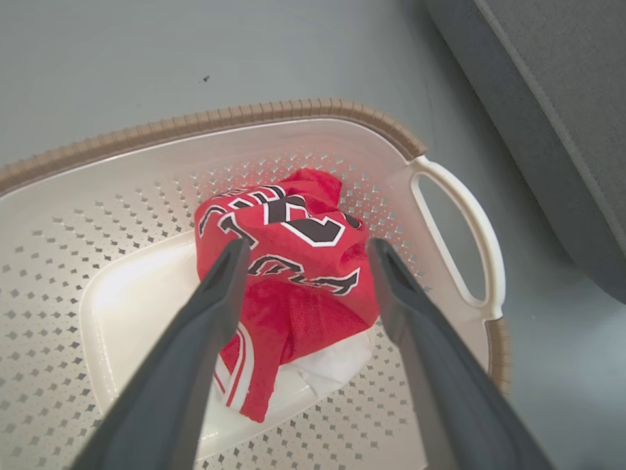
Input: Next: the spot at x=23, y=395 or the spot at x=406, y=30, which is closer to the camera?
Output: spot at x=23, y=395
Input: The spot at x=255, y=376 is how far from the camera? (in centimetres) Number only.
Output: 26
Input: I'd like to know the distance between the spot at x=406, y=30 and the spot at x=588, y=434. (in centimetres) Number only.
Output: 59
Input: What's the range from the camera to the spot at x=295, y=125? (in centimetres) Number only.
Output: 22
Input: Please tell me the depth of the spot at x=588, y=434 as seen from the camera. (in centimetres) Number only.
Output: 36
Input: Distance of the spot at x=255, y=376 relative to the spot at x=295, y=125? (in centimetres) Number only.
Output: 20
